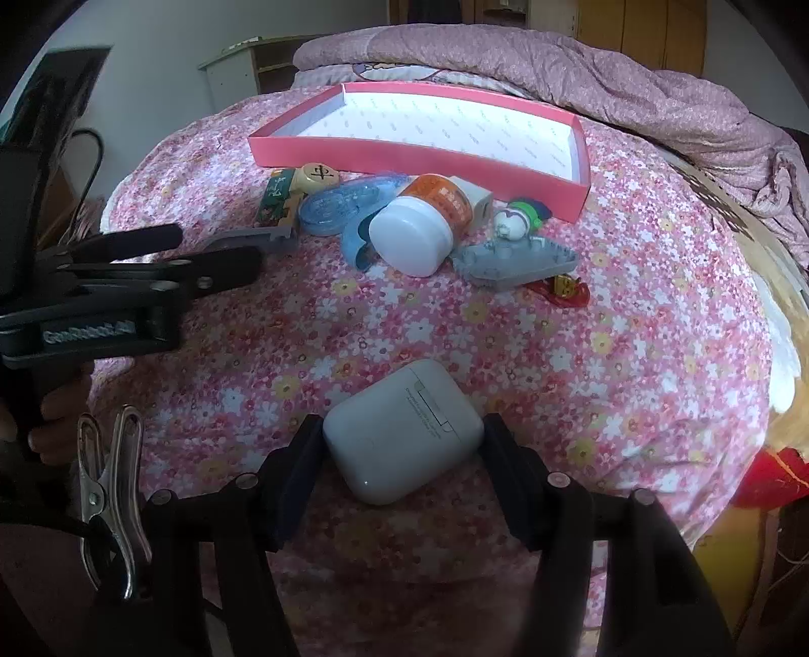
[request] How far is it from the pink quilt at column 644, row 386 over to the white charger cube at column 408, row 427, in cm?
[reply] Roughly 12.2cm.
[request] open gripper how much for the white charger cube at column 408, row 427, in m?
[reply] Roughly 0.051m.
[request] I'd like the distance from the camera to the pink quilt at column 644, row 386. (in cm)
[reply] Roughly 12.2cm.
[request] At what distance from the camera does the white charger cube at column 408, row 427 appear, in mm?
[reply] Roughly 103mm.
